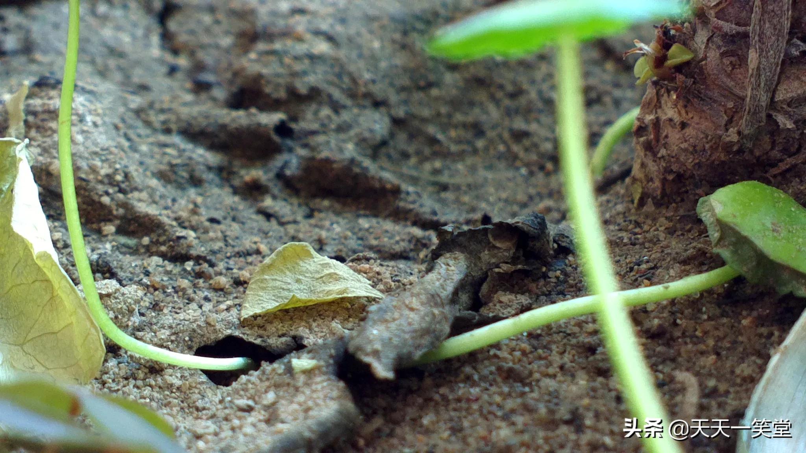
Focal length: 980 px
[request] In this picture, how far from the camera is the hole in ground?
[reply] 4.9 in
[request] In this picture, how far from the camera is the young plant sprout at pixel [659, 55]?
[reply] 5.0 in
[request] In this photo, does the curved green stem at pixel [572, 312] lie less than 3 in from the point the shot was taken from?
[reply] No
[request] How far off is the spot at [178, 187] from whoever took this picture?
[reply] 6.1 in
[request] Let me know the depth of the dead leaf fragment at pixel [300, 281].
[reply] 5.0 in
[request] How far is the spot at [200, 201] from where the picture was taken?
[reply] 6.0 in
[request] How far does the camera sit from the dry bark strip at pixel [445, 291]?
[reply] 4.7 in
[request] how far away is the hole in ground at pixel [234, 351] from the young plant sprout at pixel [659, 55]
[reply] 2.6 in
